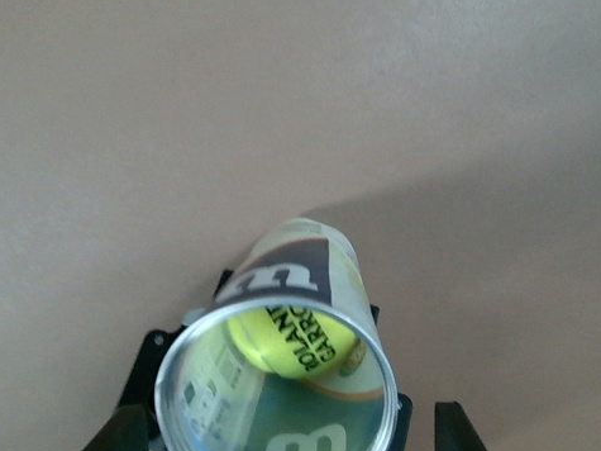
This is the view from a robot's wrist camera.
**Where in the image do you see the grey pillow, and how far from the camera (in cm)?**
This image doesn't seem to have a grey pillow in it.

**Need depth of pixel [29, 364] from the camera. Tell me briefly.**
Measured from the camera, pixel [29, 364] is 36.1 cm away.

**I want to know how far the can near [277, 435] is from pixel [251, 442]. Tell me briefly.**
Straight-line distance, the can near [277, 435] to pixel [251, 442]: 1.1 cm.

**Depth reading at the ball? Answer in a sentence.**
The distance between the camera and the ball comes out to 20.1 cm.

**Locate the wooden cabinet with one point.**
I can't answer that: there isn't a wooden cabinet in the photo.

